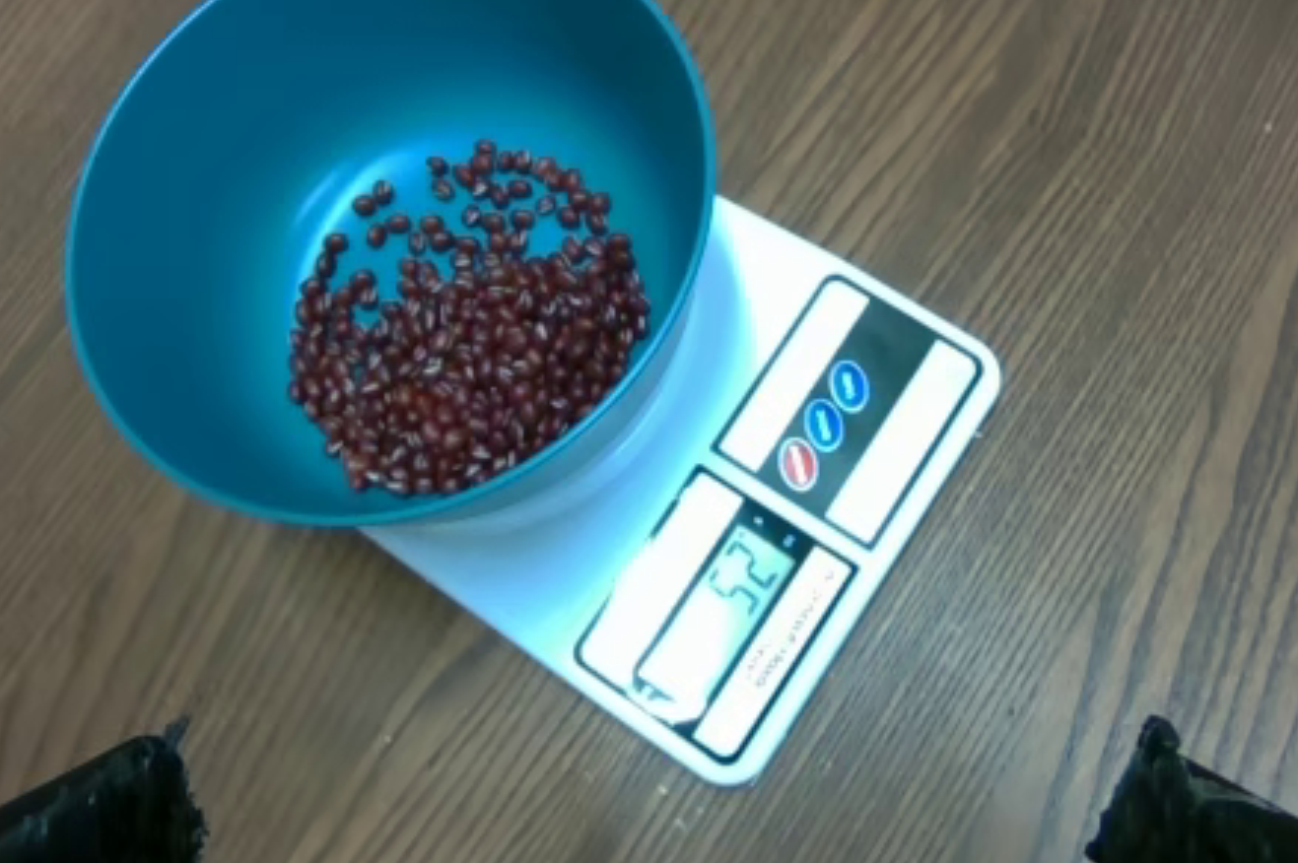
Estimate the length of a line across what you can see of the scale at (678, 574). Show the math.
True span ≈ 15.0 cm
Opposite edges: (552, 668), (840, 260)
Span in pixels = √((840 − 552)² + (668 − 260)²) = 499 px
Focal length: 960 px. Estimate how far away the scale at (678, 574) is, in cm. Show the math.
Depth = focal length × true span / span in pixels = 960 × 15.0 / 499 = 28.9 cm
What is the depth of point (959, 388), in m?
0.28
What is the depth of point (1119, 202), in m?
0.31
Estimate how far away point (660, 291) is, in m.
0.27
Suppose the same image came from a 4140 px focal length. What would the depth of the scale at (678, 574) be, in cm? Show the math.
Depth = focal length × true span / span in pixels = 4140 × 15.0 / 499 = 124.4 cm
